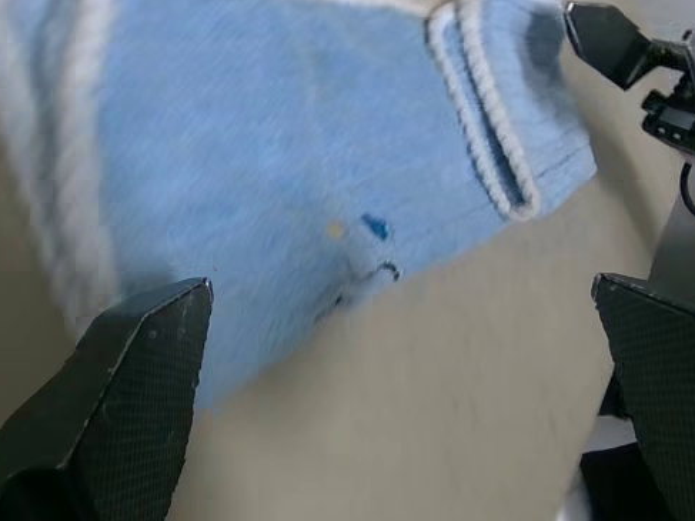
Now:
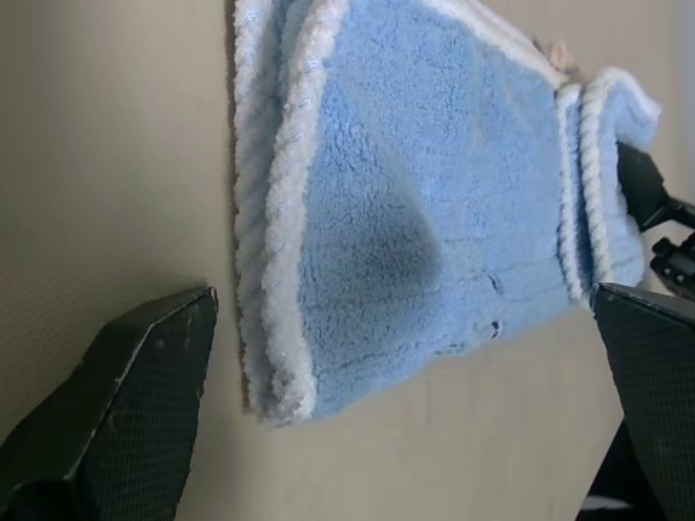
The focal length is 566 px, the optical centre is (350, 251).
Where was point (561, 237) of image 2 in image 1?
[474, 157]
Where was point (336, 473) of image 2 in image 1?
[257, 459]
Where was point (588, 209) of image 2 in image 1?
[492, 122]
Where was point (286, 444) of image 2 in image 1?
hidden
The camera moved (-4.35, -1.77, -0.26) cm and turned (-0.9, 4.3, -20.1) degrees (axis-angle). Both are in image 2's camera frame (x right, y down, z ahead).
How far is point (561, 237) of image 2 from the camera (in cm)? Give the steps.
In image 1: (474, 157)
Lens distortion: small
With the camera's turn undone = (474, 157) rotated by (0.9, -4.3, 20.1) degrees = (457, 190)
Parallax in x = 457 - 561 = -104 px
Pixels from centre = 457 - 350 = 107 px
Depth = (focal length × move right - pixels from centre × move ahead) / parallax = (566 × (-4.35) - 107 × (-0.26)) / (-104) = (-2462.1 - (-27.82)) / (-104) = -2434.28 / (-104) = 23.4 cm
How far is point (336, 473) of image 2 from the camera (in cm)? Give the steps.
In image 1: (257, 459)
Lens distortion: small
With the camera's turn undone = (257, 459) rotated by (0.9, -4.3, 20.1) degrees = (148, 401)
Parallax in x = 148 - 336 = -188 px
Pixels from centre = 148 - 350 = -202 px
Depth = (focal length × move right - pixels from centre × move ahead) / parallax = (566 × (-4.35) - (-202) × (-0.26)) / (-188) = (-2462.1 - 52.52) / (-188) = -2514.62 / (-188) = 13.4 cm
